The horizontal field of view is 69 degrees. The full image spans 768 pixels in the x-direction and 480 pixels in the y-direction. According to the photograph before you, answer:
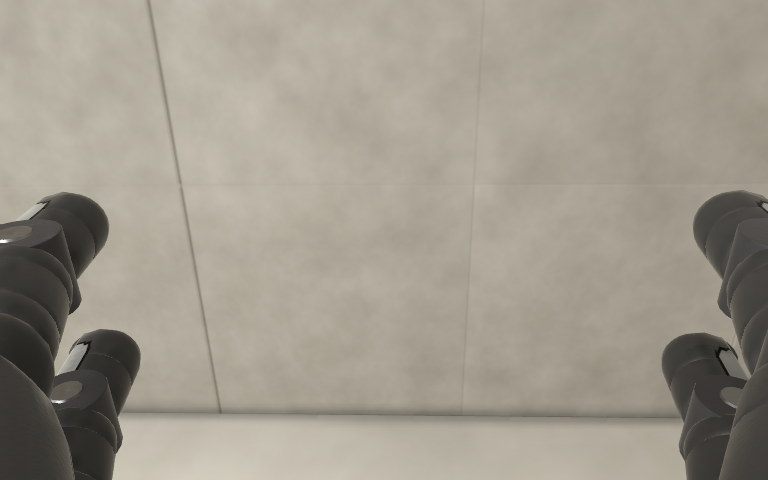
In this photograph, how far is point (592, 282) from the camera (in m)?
1.219

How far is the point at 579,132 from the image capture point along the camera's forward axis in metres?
1.084

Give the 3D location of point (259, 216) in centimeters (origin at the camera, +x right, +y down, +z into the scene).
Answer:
(-26.1, -4.9, 117.9)

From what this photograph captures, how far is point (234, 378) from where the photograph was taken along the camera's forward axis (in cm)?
135.9

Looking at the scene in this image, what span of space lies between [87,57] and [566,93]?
2.951ft

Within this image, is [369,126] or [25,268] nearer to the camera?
[25,268]

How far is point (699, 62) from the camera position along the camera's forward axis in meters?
1.024

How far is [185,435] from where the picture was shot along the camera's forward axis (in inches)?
52.76

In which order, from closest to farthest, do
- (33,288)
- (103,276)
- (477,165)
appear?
(33,288)
(477,165)
(103,276)

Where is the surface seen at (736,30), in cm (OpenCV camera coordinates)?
(62.6, -37.2, 99.9)

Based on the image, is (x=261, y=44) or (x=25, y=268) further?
(x=261, y=44)

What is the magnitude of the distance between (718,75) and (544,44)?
0.327 m

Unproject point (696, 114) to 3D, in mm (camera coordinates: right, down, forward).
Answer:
(590, -237, 1063)

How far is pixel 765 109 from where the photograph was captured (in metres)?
1.055

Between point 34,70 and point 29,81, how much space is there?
0.025 meters

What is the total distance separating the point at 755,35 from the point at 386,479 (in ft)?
3.668

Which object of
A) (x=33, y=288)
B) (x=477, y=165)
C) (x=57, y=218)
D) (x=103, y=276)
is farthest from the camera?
(x=103, y=276)

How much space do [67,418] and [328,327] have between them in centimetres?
119.1

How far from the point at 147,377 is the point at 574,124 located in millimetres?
1128

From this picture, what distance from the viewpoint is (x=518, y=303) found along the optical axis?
124.7 centimetres

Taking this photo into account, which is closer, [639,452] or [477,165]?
[477,165]

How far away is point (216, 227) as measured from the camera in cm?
119.3

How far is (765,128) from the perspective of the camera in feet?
3.509
